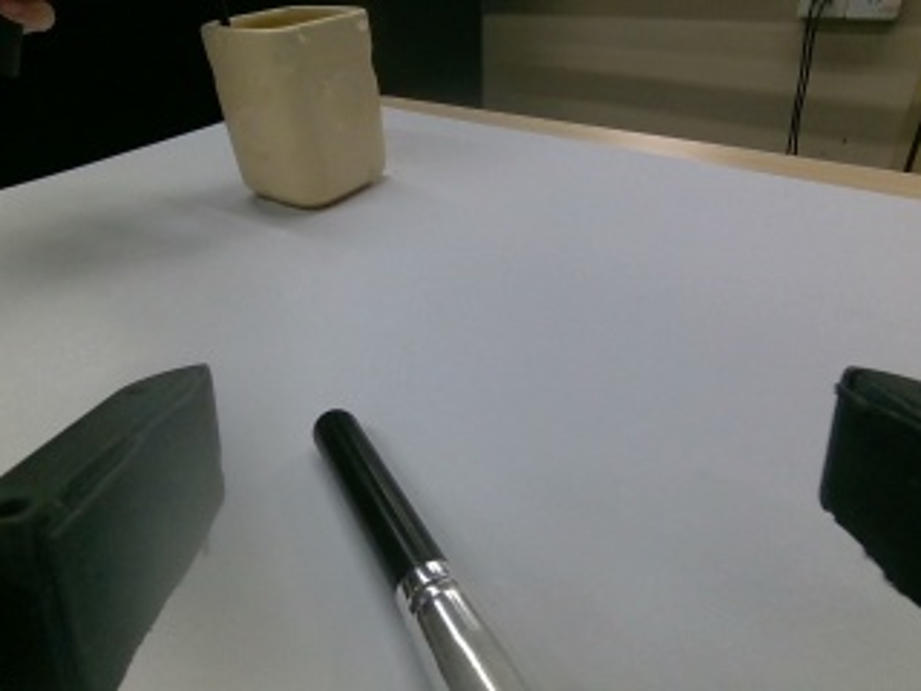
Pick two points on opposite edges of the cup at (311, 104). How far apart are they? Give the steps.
True size: about 9.9 cm
Opposite edges: (225, 119), (378, 94)
Apparent size = sqrt((378 - 225)^2 + (119 - 94)^2) = 155 px
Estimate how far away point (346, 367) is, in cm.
26.4
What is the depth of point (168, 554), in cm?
7.4
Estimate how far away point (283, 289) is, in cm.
32.4
